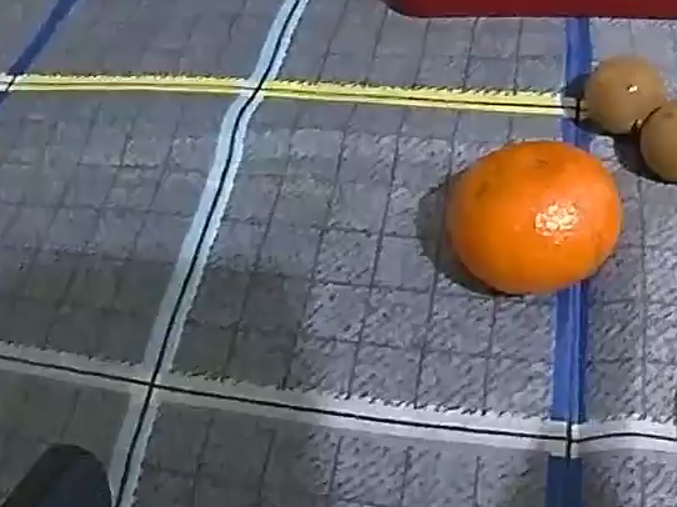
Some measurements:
To protect a centred gripper from the orange located at (536, 212), on which side should a bumper pad go, left or right?
right
Suppose a robot drags the orange located at (536, 212) a little to the right. Relative to the image, is that away from the centre or toward the centre?
away from the centre
